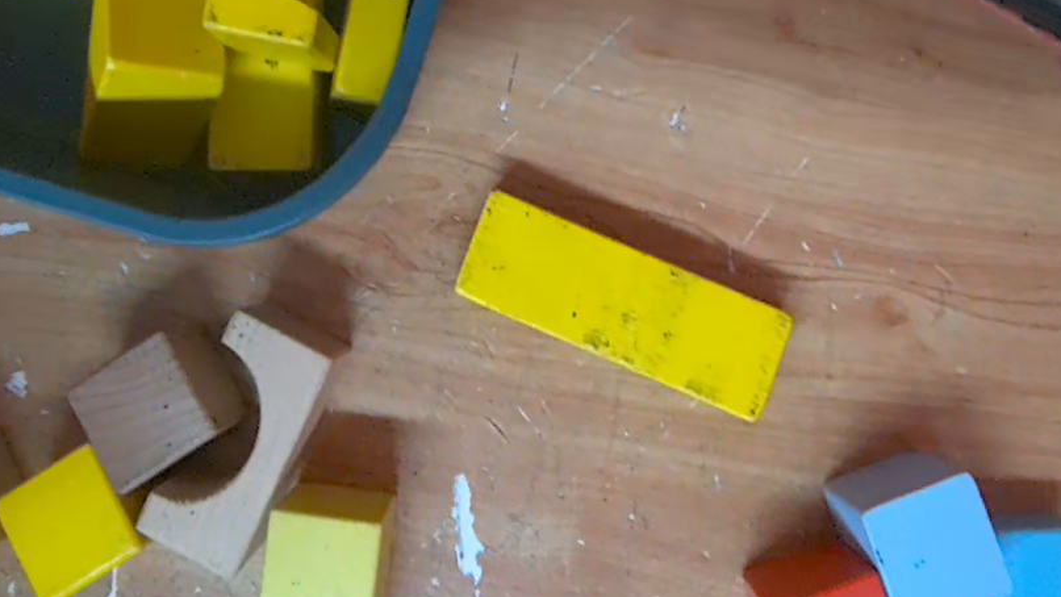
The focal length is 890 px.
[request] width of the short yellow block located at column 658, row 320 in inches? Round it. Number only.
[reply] 1
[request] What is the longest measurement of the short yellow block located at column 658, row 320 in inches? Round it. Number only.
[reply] 4
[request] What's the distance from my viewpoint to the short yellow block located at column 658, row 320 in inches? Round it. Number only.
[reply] 10
